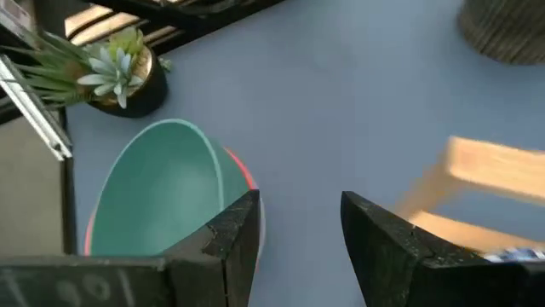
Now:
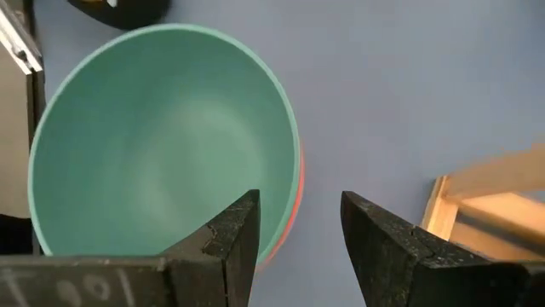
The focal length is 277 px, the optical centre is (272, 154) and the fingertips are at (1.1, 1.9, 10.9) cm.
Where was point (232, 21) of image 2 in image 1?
[214, 106]
